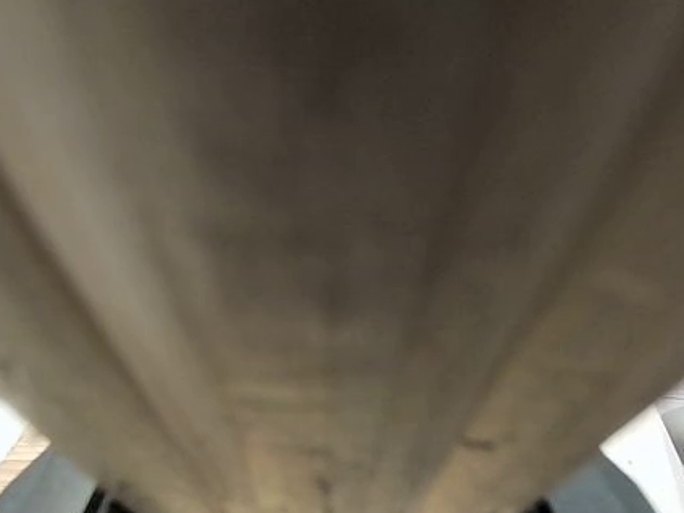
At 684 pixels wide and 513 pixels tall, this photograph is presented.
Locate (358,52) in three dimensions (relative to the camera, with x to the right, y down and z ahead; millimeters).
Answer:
(1, -12, 30)

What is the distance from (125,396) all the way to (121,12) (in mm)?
32

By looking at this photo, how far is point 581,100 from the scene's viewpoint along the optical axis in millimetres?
32

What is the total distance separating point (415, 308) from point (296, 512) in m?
0.033

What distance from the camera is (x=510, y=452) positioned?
49 millimetres

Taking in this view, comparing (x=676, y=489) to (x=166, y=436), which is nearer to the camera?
(x=166, y=436)

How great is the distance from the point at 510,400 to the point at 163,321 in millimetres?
31

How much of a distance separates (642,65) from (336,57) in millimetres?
18

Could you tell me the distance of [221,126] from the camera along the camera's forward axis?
0.030 metres

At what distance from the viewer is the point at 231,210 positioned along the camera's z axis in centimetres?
3.3

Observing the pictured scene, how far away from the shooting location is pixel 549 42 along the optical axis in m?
0.031

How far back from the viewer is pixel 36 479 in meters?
0.055

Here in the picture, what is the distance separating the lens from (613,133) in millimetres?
33

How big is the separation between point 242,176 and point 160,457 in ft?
0.114

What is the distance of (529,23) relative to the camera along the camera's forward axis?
31mm

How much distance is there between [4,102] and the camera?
0.030 meters

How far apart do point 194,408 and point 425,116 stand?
0.032m

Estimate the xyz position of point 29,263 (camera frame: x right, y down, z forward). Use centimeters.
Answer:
(-2.3, 0.1, 3.5)

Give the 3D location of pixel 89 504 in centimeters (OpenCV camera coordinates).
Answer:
(-2.9, 2.8, 5.2)

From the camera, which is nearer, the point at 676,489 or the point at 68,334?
the point at 68,334

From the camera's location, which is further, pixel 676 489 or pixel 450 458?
pixel 676 489
